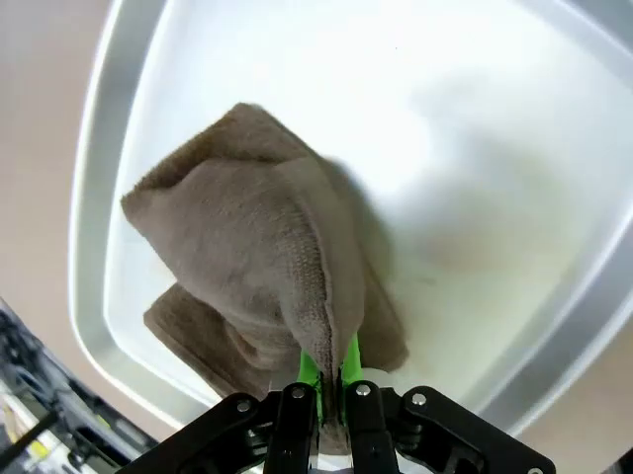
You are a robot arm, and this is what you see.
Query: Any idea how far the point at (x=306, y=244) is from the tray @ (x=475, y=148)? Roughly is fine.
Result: 3 in
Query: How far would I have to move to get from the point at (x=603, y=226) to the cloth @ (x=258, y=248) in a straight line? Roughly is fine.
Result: 6 in
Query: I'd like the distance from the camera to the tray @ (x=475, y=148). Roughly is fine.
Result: 6 in
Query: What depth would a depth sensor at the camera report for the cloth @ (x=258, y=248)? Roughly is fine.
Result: 5 in
